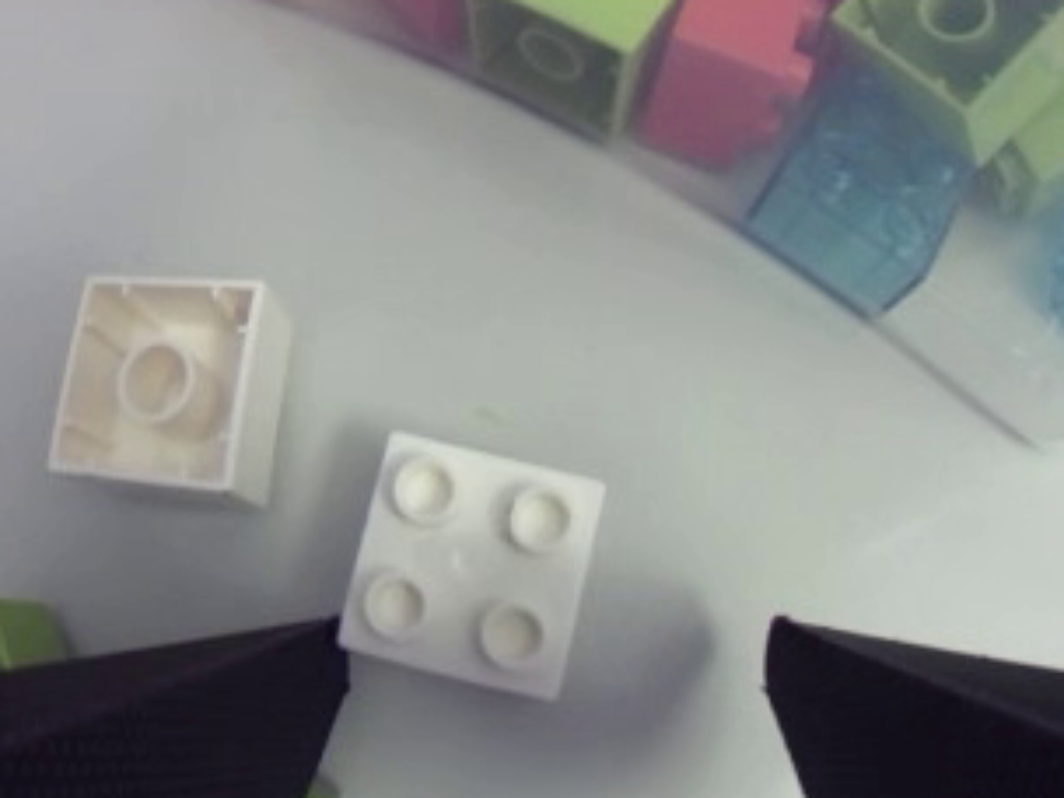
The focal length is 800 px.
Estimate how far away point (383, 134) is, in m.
0.143
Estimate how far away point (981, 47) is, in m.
0.069
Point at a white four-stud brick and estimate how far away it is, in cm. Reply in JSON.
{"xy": [477, 561], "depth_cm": 10.7}
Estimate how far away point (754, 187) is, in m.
0.123
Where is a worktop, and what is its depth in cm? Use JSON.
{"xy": [950, 596], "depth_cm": 13.1}
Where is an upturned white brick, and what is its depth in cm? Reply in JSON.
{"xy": [169, 386], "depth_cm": 10.8}
